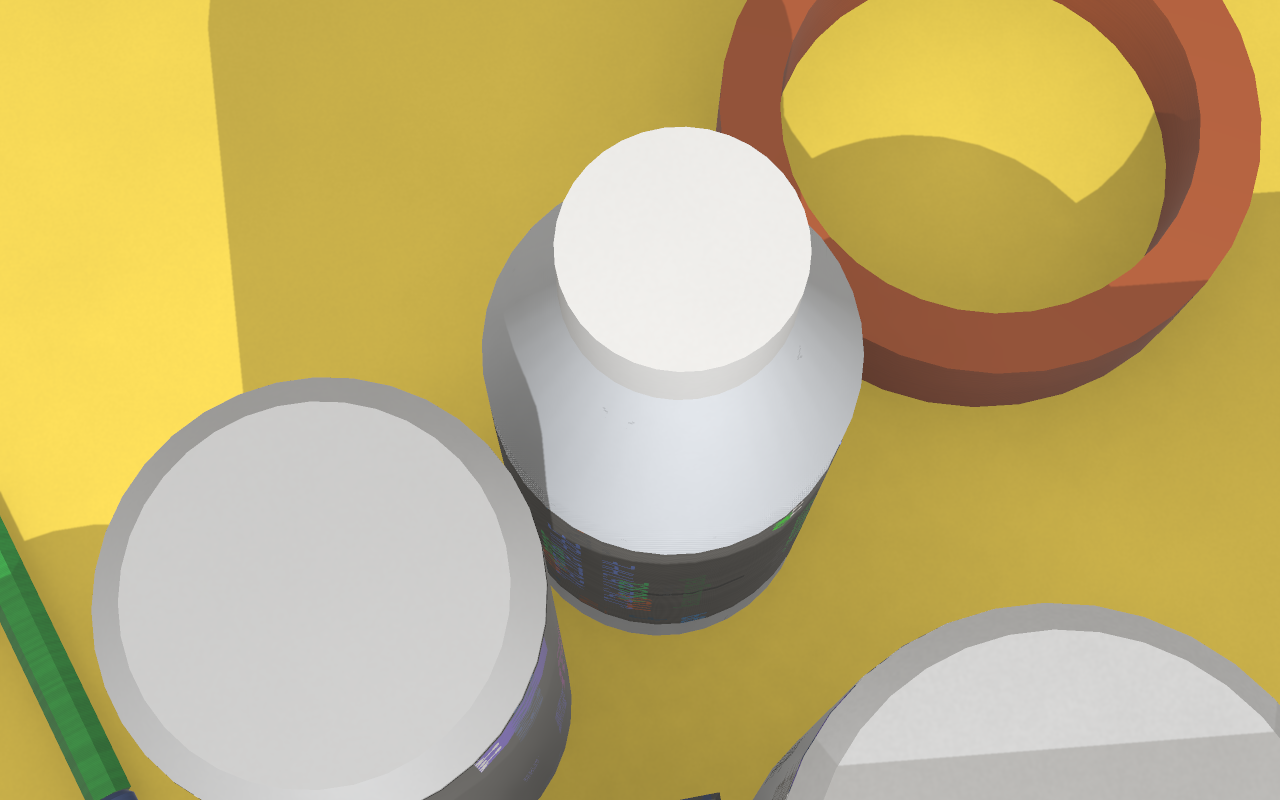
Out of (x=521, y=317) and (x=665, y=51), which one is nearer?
(x=521, y=317)

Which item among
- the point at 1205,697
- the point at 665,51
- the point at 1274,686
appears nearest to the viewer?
the point at 1205,697

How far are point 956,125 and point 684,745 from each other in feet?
0.43

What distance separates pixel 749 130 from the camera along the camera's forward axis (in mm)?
365

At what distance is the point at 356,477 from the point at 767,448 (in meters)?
0.06

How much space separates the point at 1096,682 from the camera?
0.836 ft

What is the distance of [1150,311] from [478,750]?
17.5 centimetres

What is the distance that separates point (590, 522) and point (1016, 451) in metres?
0.13

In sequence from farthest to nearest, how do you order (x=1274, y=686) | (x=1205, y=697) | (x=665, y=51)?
(x=665, y=51) > (x=1274, y=686) > (x=1205, y=697)

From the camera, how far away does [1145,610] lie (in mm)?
368

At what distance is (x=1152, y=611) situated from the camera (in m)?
0.37

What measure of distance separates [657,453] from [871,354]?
113 millimetres

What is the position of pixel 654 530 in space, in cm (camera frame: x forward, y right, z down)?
(27.0, 0.2, 1.7)

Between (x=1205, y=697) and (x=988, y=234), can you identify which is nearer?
(x=1205, y=697)

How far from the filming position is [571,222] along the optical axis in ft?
0.78

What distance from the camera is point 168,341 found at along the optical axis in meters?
0.38

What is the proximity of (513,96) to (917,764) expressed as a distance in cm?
18.4

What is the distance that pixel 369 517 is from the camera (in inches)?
9.24

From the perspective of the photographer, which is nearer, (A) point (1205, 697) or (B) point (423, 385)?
(A) point (1205, 697)

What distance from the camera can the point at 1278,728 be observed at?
25.5cm

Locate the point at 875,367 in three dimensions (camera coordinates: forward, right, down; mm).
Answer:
(368, 43, -6)

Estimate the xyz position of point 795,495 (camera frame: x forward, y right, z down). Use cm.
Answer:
(27.4, 2.1, 1.3)

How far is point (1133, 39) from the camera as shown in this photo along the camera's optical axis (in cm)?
38.7
